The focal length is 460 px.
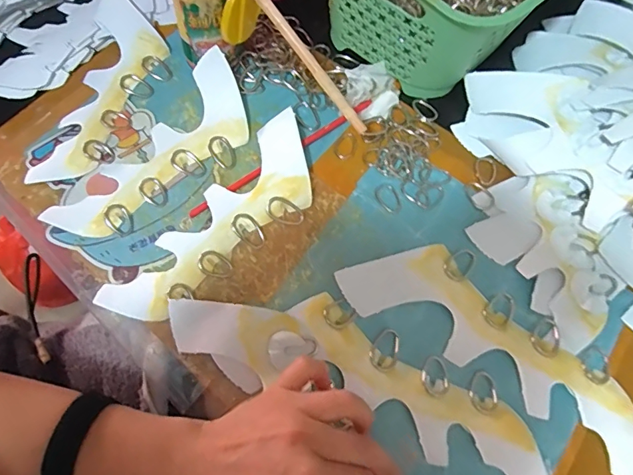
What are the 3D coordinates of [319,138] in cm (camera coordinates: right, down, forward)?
(0.2, -9.7, 44.0)

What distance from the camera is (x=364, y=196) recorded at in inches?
16.75

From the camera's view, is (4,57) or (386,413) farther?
(4,57)

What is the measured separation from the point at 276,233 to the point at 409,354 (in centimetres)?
14.0

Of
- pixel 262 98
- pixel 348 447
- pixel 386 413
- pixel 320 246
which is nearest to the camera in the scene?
pixel 348 447

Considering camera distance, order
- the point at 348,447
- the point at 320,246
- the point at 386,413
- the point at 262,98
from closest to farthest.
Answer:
the point at 348,447 < the point at 386,413 < the point at 320,246 < the point at 262,98

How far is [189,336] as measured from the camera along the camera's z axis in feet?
1.163

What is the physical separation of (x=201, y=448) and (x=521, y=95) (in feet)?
1.292

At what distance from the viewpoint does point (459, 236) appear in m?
0.418

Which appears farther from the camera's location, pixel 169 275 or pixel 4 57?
pixel 4 57

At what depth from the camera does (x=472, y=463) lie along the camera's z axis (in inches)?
13.98

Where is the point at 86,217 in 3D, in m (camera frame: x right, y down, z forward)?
(-0.200, -0.017, 0.377)

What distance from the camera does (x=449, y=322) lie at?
1.272ft

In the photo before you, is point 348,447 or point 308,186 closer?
point 348,447

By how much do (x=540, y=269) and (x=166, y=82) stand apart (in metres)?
0.386

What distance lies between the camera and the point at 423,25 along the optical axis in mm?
384

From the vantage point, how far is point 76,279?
0.364 meters

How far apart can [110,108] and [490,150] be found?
0.366 m

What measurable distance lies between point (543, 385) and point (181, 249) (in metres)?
0.295

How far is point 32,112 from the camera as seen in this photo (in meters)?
0.416

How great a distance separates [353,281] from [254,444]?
14.6 centimetres

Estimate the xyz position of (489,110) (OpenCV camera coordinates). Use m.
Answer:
(0.163, -0.124, 0.453)

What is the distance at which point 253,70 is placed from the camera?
463 millimetres
